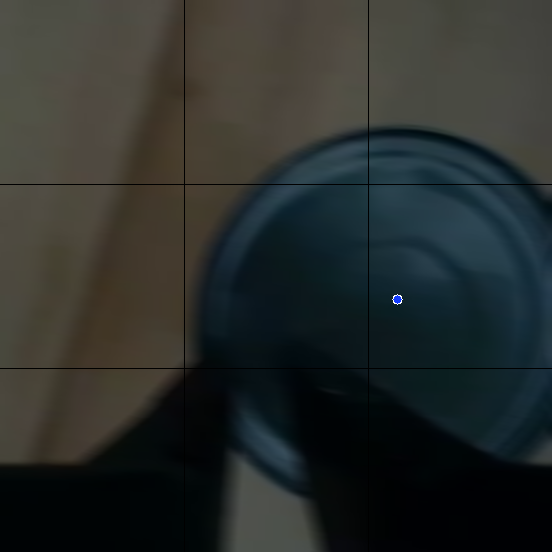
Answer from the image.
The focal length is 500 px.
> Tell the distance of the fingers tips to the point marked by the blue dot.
about 32 mm
